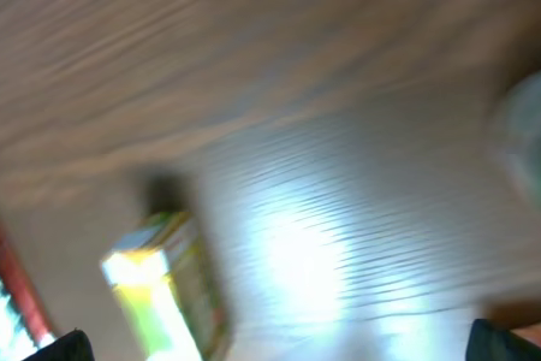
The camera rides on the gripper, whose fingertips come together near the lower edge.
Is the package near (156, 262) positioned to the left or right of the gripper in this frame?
Left
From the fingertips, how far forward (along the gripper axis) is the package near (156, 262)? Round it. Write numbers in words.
Fourteen centimetres
